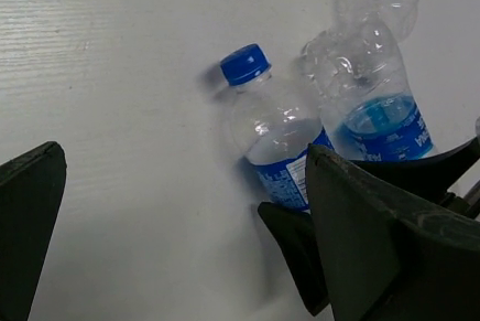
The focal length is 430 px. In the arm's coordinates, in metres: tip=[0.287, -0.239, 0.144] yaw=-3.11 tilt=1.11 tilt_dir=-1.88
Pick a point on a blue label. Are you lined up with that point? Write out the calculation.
Blue label: at (406, 141)
Where the gripper would land if lowered vertically: (68, 154)
Error right in the picture ≈ 0.244 m
Error up in the picture ≈ 0.011 m
Picture right, in the arm's axes = (cos(yaw), sin(yaw)) = (cos(-3.11), sin(-3.11)) = (-1.000, -0.032)
Picture up, in the arm's axes = (-sin(yaw), cos(yaw)) = (0.032, -1.000)
Move = error right × picture right + error up × picture up = 0.244 × (-1.000, -0.032) + 0.011 × (0.032, -1.000) = (-0.244, -0.019) m
New position = tip + move = (0.287, -0.239) + (-0.244, -0.019) = (0.043, -0.258) m
Length of the move = √((-0.244)² + (-0.019)²) = 0.245 m
Lined up (within 0.02 m)? 0.245 ≥ 0.02, so no
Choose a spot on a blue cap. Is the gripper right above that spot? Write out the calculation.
Blue cap: at (247, 62)
Where the gripper would land if lowered vertically: (68, 154)
Error right in the picture ≈ 0.103 m
Error up in the picture ≈ 0.061 m
Picture right, in the arm's axes = (cos(yaw), sin(yaw)) = (cos(-3.11), sin(-3.11)) = (-1.000, -0.032)
Picture up, in the arm's axes = (-sin(yaw), cos(yaw)) = (0.032, -1.000)
Move = error right × picture right + error up × picture up = 0.103 × (-1.000, -0.032) + 0.061 × (0.032, -1.000) = (-0.101, -0.064) m
New position = tip + move = (0.287, -0.239) + (-0.101, -0.064) = (0.186, -0.303) m
Length of the move = √((-0.101)² + (-0.064)²) = 0.120 m
Lined up (within 0.02 m)? 0.120 ≥ 0.02, so no
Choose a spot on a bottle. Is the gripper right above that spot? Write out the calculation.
Bottle: at (274, 119)
Where the gripper would land if lowered vertically: (68, 154)
Error right in the picture ≈ 0.132 m
Error up in the picture ≈ 0.025 m
Picture right, in the arm's axes = (cos(yaw), sin(yaw)) = (cos(-3.11), sin(-3.11)) = (-1.000, -0.032)
Picture up, in the arm's axes = (-sin(yaw), cos(yaw)) = (0.032, -1.000)
Move = error right × picture right + error up × picture up = 0.132 × (-1.000, -0.032) + 0.025 × (0.032, -1.000) = (-0.131, -0.029) m
New position = tip + move = (0.287, -0.239) + (-0.131, -0.029) = (0.156, -0.268) m
Length of the move = √((-0.131)² + (-0.029)²) = 0.134 m
Lined up (within 0.02 m)? 0.134 ≥ 0.02, so no
